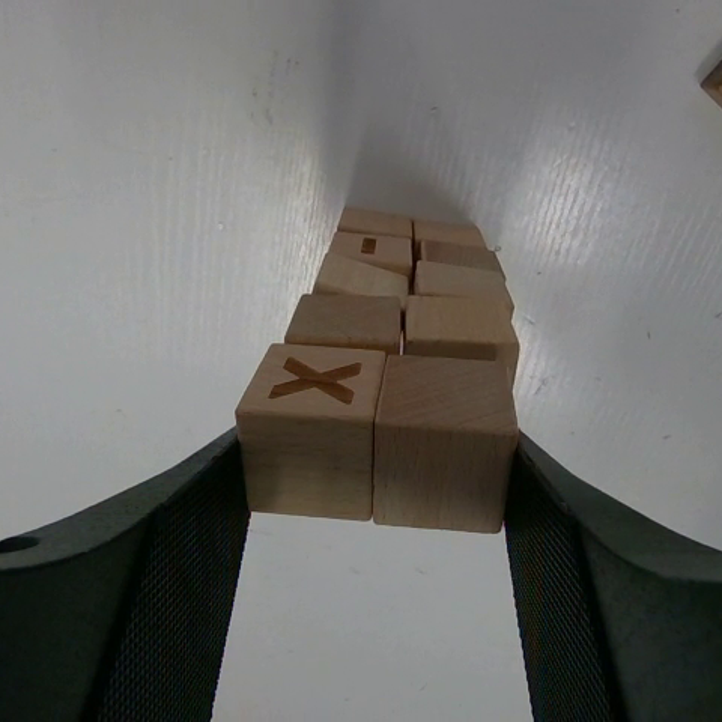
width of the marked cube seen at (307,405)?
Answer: 2.9cm wide.
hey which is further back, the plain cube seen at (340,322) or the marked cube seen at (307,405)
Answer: It's the plain cube.
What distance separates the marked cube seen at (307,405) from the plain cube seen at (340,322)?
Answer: Best guess: 3.7cm.
